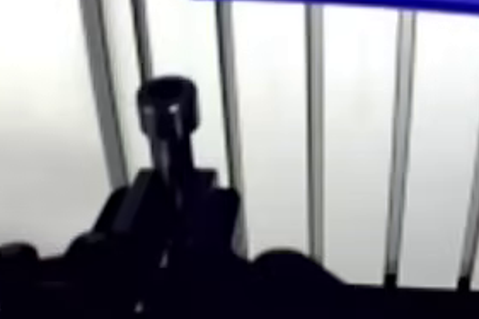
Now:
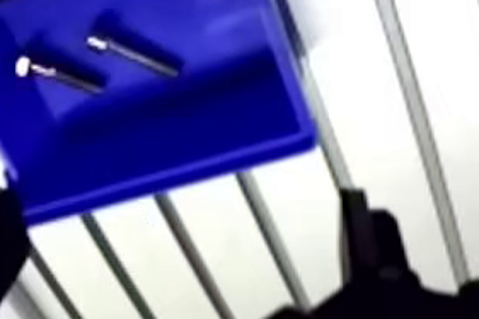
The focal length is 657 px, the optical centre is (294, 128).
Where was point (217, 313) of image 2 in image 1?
[308, 177]
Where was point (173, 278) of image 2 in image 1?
[283, 126]
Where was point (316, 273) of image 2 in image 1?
[426, 167]
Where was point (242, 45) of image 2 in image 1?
out of view
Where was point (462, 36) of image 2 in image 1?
out of view
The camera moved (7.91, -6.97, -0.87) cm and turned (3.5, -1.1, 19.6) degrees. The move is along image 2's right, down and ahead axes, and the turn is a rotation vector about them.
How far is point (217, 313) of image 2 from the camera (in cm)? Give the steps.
Match in image 1: (308, 177)
Lens distortion: too large to triangulate
Depth ≈ 40.4 cm
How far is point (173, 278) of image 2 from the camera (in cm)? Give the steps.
Match in image 1: (283, 126)
Lens distortion: too large to triangulate
Depth ≈ 39.1 cm
